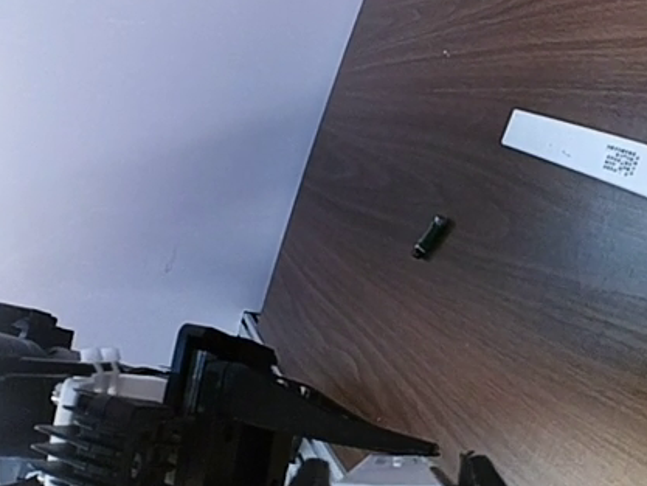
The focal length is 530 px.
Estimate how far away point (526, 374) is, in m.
0.314
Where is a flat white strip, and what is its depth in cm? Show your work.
Location: (591, 156)
Edge pixels: (584, 174), (600, 131)
Size in the image = sqrt((600 - 584)^2 + (174 - 131)^2) = 46 px
True size: about 2.9 cm
Distance from the camera = focal length * true size / size in the image = 530 * 2.9 / 46 = 33.4 cm
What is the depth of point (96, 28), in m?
0.629
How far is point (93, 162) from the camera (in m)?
0.663
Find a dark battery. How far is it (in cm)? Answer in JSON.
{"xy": [429, 235], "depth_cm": 43.3}
